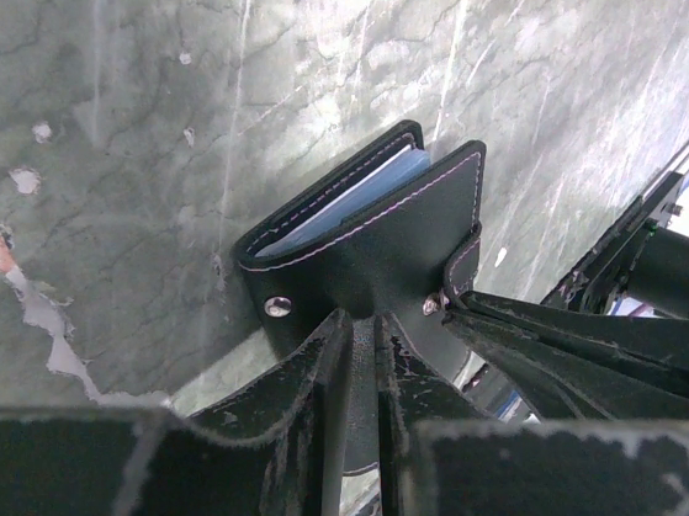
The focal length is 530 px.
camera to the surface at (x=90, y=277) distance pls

109 mm

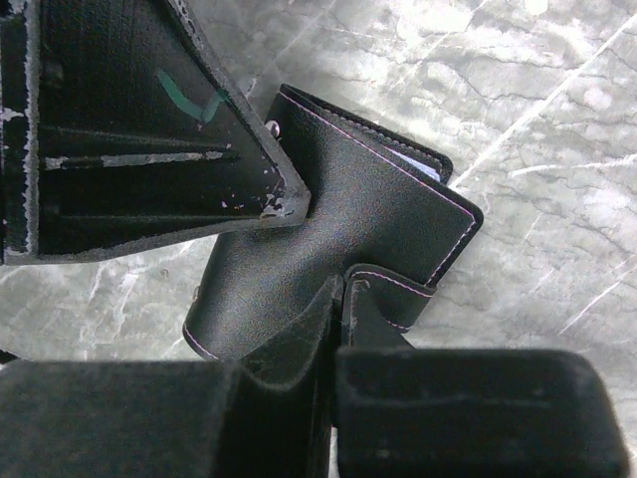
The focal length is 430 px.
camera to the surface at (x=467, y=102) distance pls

152 mm

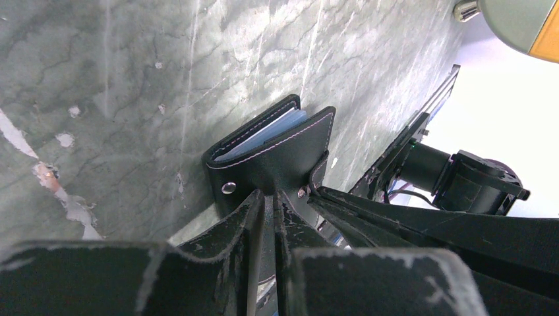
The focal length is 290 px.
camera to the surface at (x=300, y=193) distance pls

177 mm

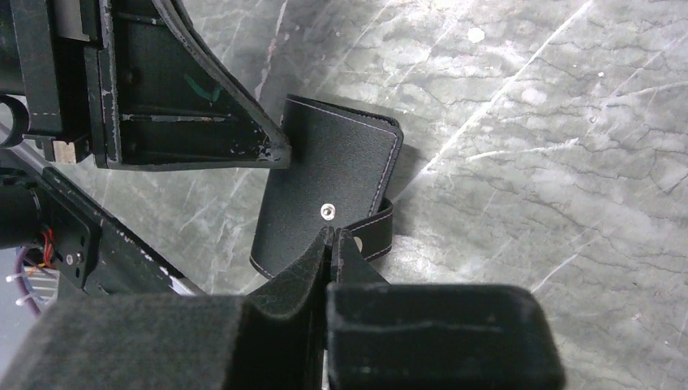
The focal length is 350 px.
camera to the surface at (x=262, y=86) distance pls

227 mm

